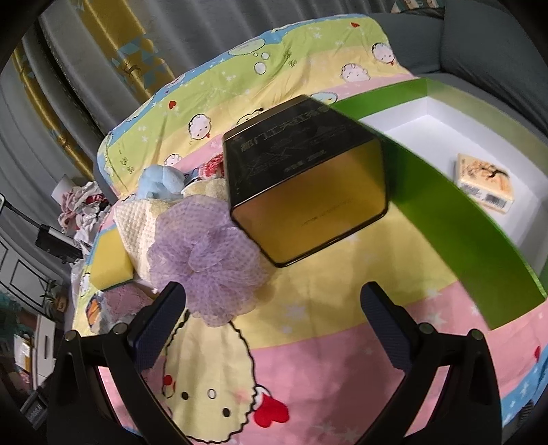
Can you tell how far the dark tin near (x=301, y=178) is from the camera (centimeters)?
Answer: I'd say 13.1 centimeters.
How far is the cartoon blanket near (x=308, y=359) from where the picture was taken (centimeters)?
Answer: Maybe 13.3 centimeters.
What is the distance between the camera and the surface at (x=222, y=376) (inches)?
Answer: Its depth is about 5.7 inches.
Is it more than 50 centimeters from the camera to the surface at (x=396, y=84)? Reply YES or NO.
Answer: NO
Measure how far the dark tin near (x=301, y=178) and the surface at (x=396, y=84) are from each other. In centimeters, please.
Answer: Roughly 22.3 centimeters in a straight line.
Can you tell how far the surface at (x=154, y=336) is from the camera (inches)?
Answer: Estimated at 2.6 inches.
